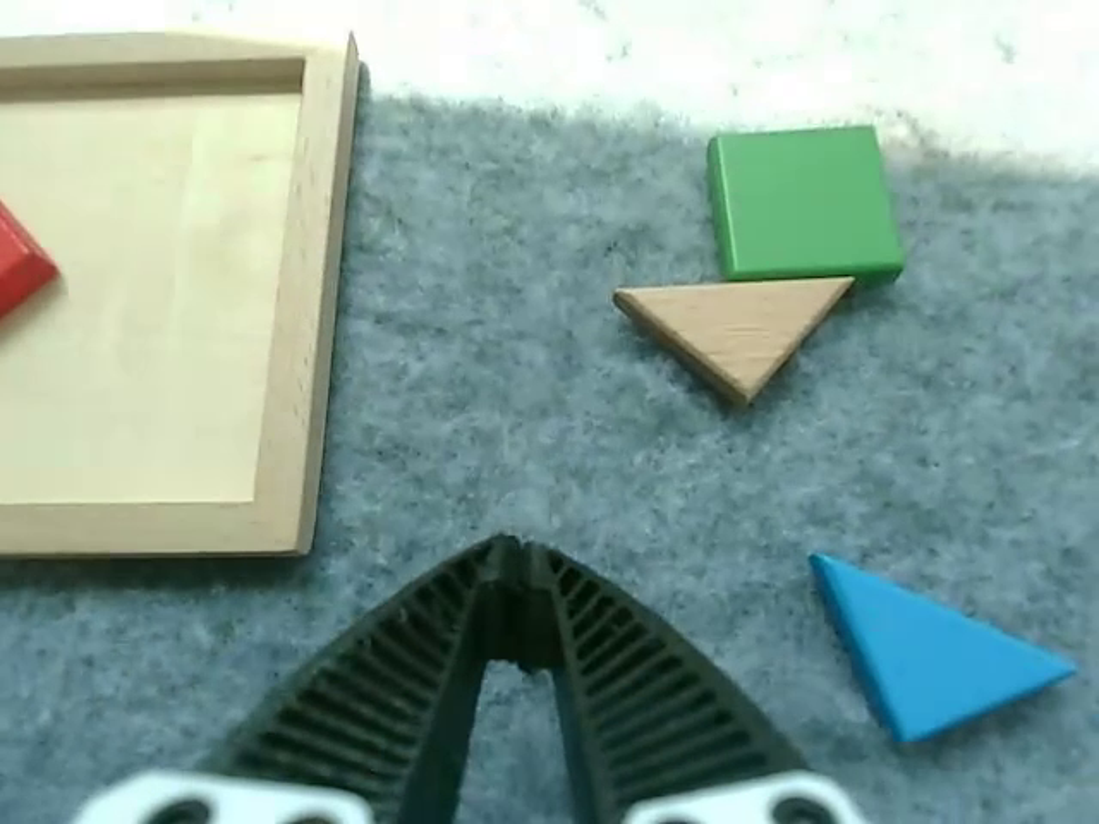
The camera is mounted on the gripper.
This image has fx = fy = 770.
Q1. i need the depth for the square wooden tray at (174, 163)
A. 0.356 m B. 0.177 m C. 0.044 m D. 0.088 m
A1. B. 0.177 m

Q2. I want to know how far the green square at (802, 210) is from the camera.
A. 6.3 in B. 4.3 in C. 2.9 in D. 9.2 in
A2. A. 6.3 in

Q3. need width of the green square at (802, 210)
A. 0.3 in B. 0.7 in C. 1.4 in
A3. C. 1.4 in

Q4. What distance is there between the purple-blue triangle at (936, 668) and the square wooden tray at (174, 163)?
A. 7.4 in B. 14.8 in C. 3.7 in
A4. A. 7.4 in

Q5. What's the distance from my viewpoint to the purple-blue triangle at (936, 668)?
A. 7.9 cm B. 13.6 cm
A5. B. 13.6 cm

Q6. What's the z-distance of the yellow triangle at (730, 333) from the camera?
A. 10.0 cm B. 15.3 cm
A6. B. 15.3 cm

